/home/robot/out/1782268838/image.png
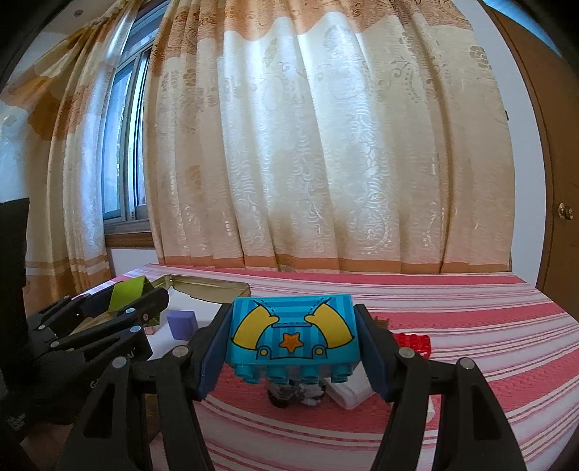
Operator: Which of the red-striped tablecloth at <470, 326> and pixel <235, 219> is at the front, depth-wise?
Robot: red-striped tablecloth at <470, 326>
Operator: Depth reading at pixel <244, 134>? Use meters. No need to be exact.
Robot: 0.48
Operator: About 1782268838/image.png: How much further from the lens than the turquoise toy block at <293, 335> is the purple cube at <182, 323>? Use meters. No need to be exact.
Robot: 0.16
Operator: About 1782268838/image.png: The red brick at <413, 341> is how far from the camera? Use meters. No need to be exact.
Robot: 0.23
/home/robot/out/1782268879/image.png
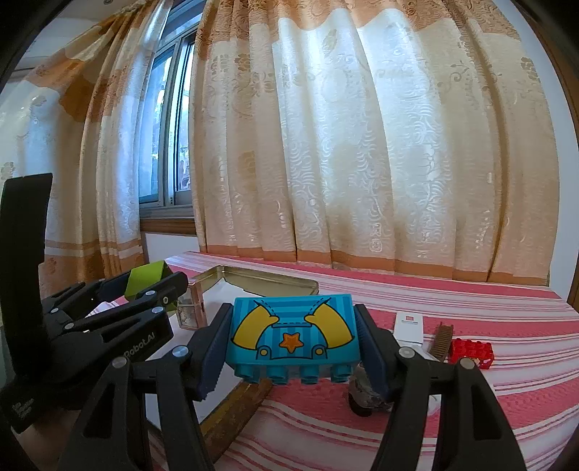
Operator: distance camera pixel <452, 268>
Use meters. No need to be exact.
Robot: 0.43
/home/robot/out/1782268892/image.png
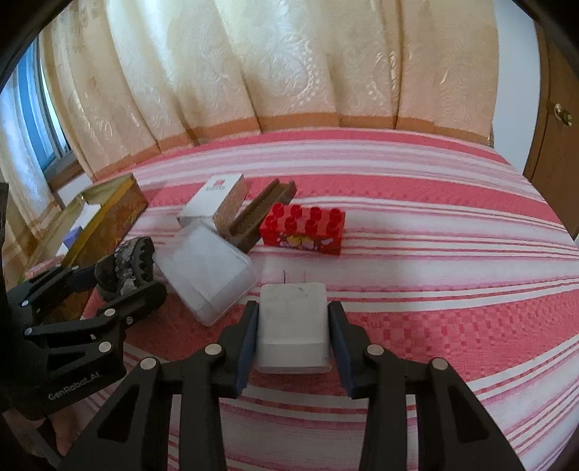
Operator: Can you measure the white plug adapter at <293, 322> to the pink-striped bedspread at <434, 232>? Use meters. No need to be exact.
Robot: 0.15
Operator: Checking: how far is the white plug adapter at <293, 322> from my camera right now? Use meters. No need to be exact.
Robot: 0.11
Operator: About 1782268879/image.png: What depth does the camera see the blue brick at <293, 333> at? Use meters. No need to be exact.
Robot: 0.10
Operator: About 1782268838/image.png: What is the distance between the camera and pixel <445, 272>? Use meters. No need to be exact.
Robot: 0.46
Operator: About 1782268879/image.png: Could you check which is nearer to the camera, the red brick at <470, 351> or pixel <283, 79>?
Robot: red brick at <470, 351>
